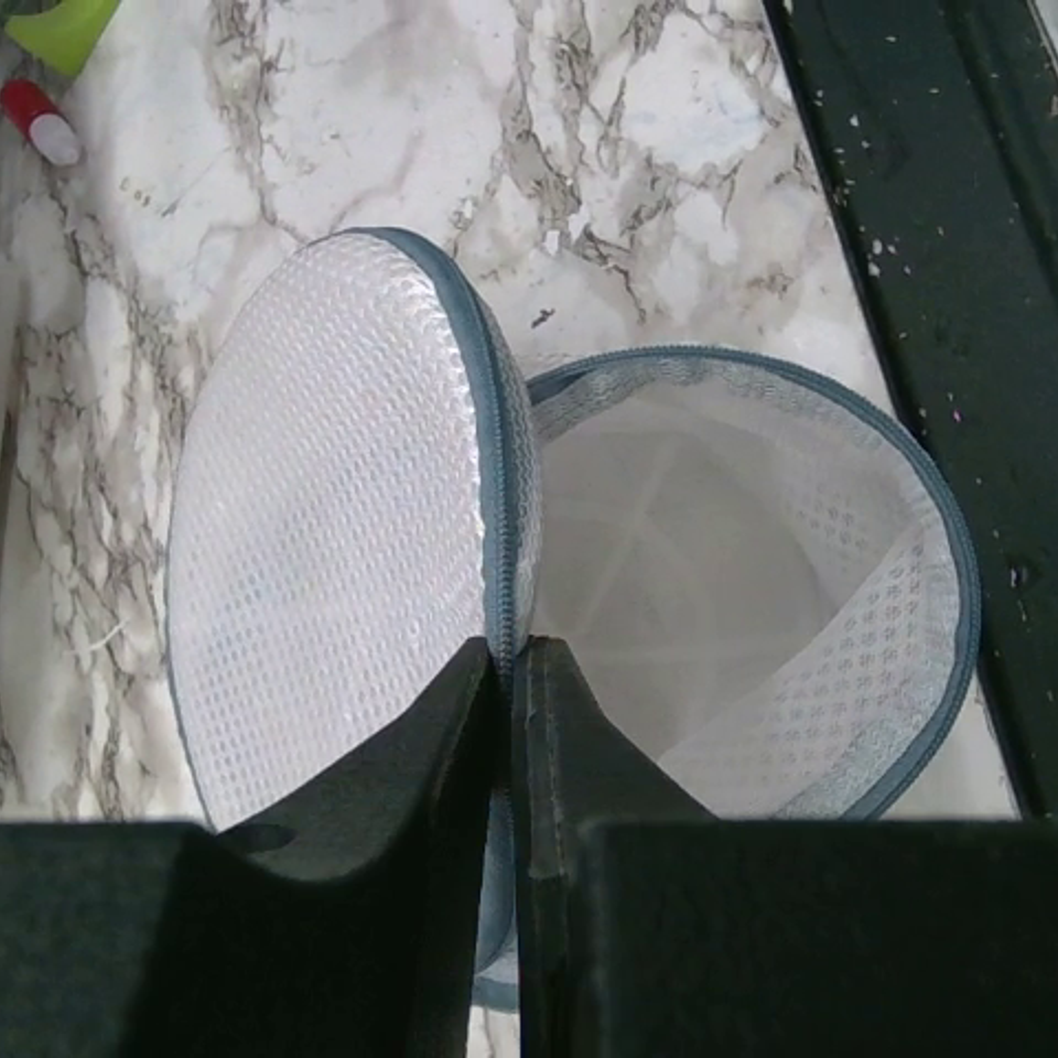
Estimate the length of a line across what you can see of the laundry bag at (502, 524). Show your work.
True span ~ 18.4 cm
Edges: (173, 529), (960, 518)
Span in the image = sqrt((960 - 173)**2 + (529 - 518)**2) = 787 px
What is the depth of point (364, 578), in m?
0.18
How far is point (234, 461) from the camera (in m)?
0.21
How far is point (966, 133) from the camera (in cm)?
25.5
